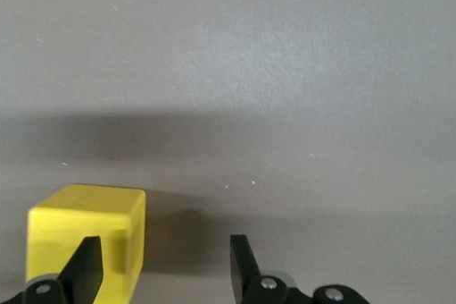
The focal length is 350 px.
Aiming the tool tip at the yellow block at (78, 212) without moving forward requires 44 millimetres left and 17 millimetres up.
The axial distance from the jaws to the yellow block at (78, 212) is 8 millimetres.
